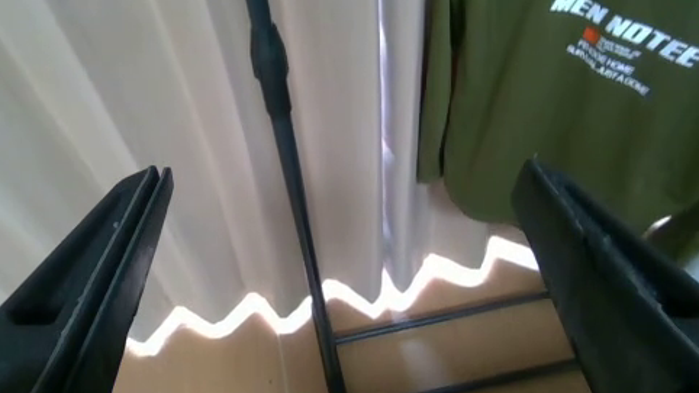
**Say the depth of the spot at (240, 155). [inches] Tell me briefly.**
Close to 29.5 inches.

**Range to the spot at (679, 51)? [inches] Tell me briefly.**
Somewhere near 18.1 inches.

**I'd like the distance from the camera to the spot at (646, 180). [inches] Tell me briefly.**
Depth: 21.7 inches.

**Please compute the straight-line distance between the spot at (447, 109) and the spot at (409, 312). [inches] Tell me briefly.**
That's roughly 22.1 inches.

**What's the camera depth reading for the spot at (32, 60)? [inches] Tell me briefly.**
Roughly 21.9 inches.

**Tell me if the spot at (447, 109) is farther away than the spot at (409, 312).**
No

